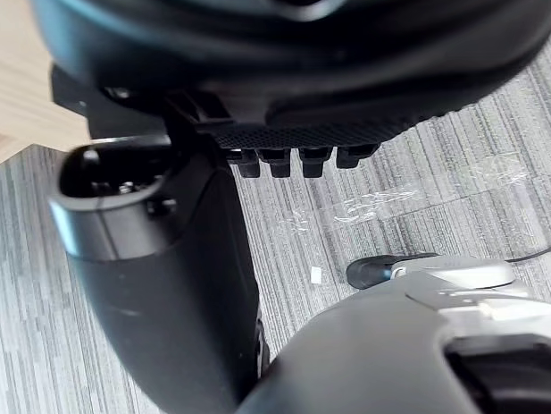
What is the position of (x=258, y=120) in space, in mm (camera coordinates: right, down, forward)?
(-4, -20, 61)

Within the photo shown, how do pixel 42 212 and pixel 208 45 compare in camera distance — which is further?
pixel 42 212

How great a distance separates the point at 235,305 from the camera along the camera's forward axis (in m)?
0.064

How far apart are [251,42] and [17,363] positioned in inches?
55.29

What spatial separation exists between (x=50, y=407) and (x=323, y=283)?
1.018 metres

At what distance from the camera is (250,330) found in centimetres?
7.0

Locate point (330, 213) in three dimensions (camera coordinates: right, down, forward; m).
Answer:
(0.130, 0.015, 0.623)

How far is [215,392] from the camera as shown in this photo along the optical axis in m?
0.063

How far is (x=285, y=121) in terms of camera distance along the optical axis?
2.42 inches

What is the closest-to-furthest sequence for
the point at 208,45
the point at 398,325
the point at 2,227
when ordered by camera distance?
the point at 208,45, the point at 398,325, the point at 2,227

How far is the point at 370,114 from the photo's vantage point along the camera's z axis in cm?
6.0

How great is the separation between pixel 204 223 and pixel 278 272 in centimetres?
62.2

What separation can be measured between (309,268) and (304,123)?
0.597m

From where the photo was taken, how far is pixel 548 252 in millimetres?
481

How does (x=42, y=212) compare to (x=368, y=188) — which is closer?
(x=368, y=188)

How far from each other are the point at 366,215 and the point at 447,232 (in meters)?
0.162

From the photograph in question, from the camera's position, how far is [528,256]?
491 millimetres

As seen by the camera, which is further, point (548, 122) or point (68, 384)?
point (68, 384)

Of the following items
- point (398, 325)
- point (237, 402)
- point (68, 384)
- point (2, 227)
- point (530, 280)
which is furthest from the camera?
point (2, 227)

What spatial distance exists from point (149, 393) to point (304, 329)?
0.051 metres

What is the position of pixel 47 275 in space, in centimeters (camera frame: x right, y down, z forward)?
(-77.4, 23.4, 92.0)

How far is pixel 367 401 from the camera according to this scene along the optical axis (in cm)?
6.0

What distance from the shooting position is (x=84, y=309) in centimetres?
85.3
